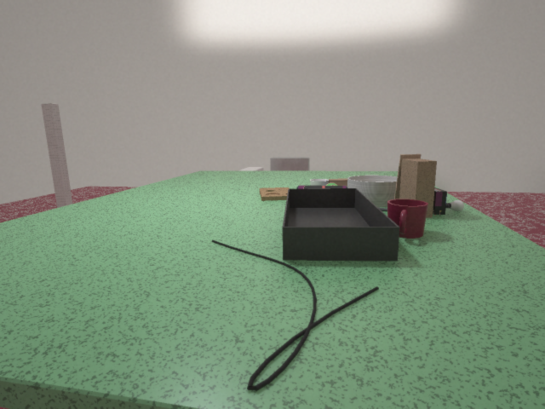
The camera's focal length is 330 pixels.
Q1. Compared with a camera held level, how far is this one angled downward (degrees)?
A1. 12°.

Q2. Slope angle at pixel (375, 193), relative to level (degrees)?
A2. 86°.

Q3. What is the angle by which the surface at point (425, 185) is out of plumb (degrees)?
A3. 0°.

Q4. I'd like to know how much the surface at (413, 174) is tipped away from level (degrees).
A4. 90°.

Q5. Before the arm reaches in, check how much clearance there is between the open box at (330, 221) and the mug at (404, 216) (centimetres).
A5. 2 cm.

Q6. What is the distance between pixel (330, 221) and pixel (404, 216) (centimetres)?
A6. 18 cm.

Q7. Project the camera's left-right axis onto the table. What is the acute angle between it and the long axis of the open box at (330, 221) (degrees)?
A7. 86°.

